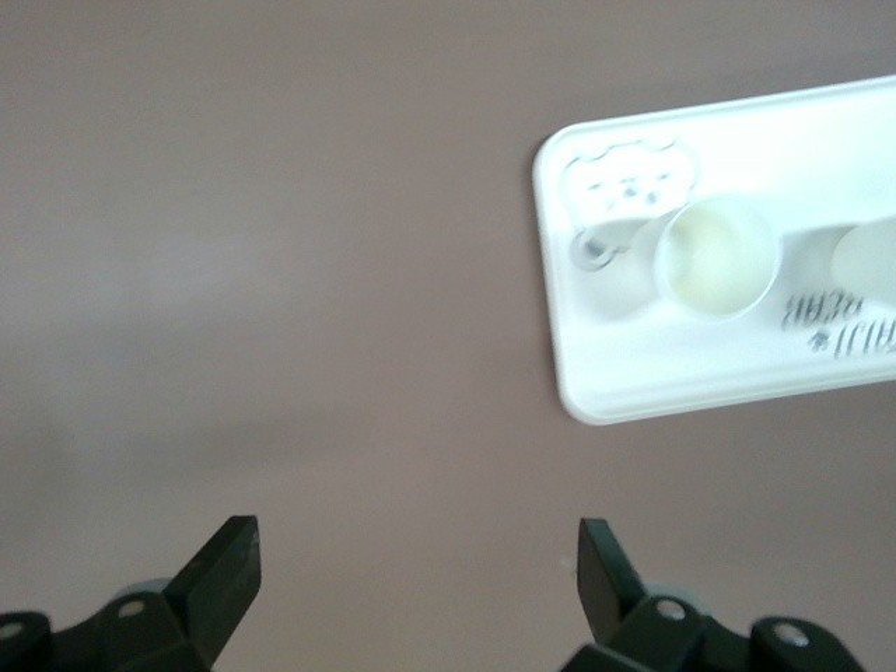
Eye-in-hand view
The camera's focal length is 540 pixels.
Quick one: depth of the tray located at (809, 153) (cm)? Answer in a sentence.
The camera sees the tray located at (809, 153) at a depth of 39.7 centimeters.
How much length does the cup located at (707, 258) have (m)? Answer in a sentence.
The span of the cup located at (707, 258) along its longest direction is 0.140 meters.
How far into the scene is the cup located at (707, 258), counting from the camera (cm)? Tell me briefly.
The depth of the cup located at (707, 258) is 40.8 centimeters.
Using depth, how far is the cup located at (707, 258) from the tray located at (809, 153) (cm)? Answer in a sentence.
The distance separating the cup located at (707, 258) and the tray located at (809, 153) is roughly 10.4 centimeters.
